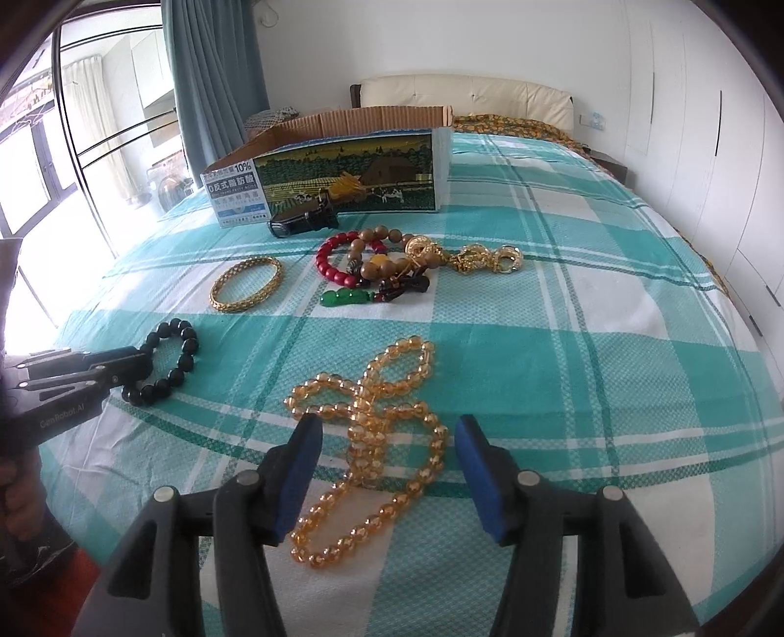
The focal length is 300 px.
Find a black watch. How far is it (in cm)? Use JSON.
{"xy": [295, 220], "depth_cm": 25.4}
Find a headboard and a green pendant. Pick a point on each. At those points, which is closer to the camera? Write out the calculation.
Headboard: at (469, 93), depth ~ 159.9 cm
Green pendant: at (344, 297), depth ~ 19.4 cm
Compare the depths: 19.4 < 159.9
Closer to the camera: green pendant
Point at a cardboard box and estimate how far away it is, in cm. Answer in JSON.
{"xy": [387, 153], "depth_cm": 23.7}
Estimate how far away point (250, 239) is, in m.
0.29
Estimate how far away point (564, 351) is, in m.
0.15
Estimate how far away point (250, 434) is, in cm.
13.5
